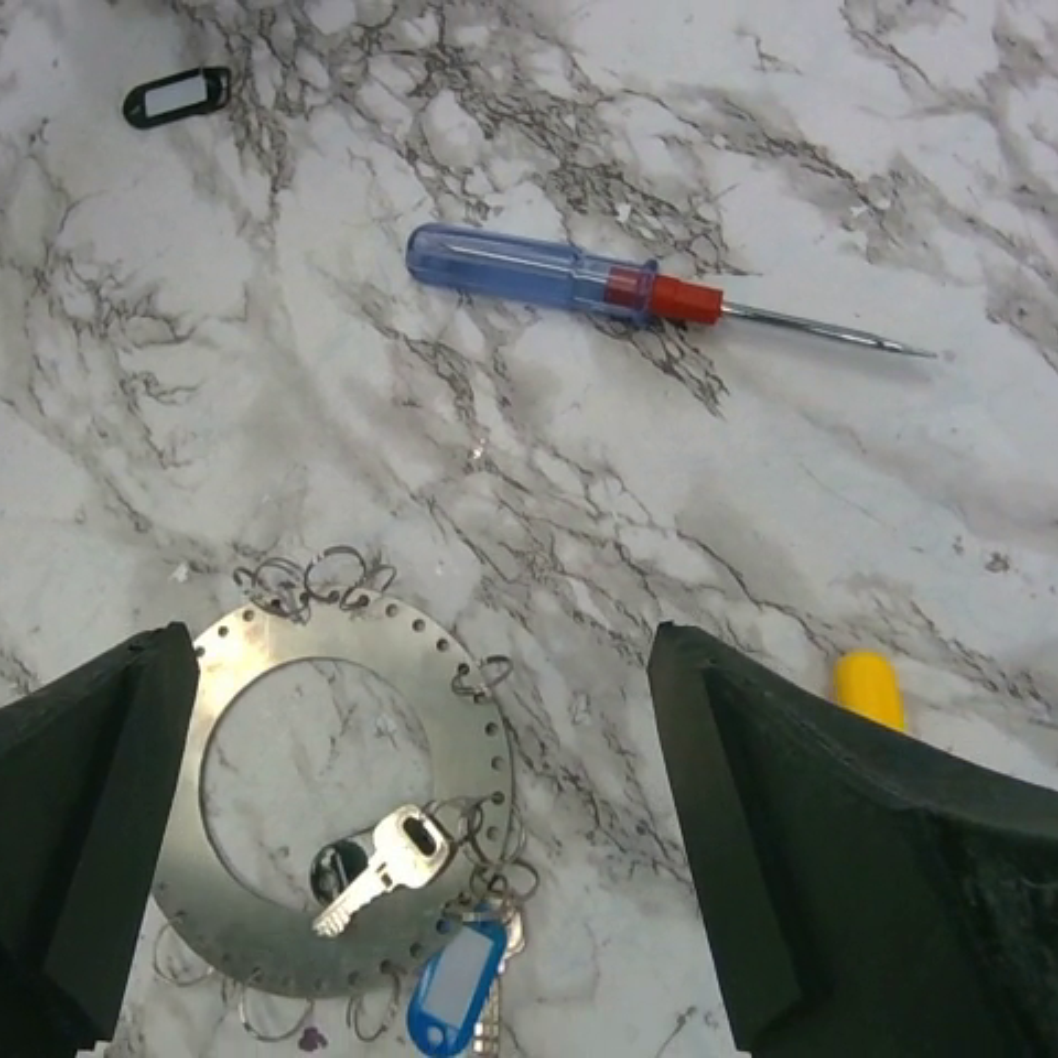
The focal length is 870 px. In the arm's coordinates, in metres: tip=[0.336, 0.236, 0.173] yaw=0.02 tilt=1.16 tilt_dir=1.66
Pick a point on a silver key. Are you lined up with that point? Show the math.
Silver key: pixel (413, 847)
Going straight down, the gripper lands at: (512, 718)
Error right in the picture ~ -0.035 m
Error up in the picture ~ -0.042 m
Picture right, in the arm's axes = (cos(yaw), sin(yaw)) = (cos(0.02), sin(0.02)) = (1.000, 0.020)
Picture up, in the arm's axes = (-sin(yaw), cos(yaw)) = (-0.020, 1.000)
Move = error right * picture right + error up * picture up = -0.035 * (1.000, 0.020) + (-0.042) * (-0.020, 1.000) = (-0.034, -0.043) m
New position = tip + move = (0.336, 0.236) + (-0.034, -0.043) = (0.302, 0.193) m
Length of the move = sqrt((-0.034)**2 + (-0.043)**2) = 0.055 m
Lined up (within 0.02 m)? 0.055 >= 0.02, so no
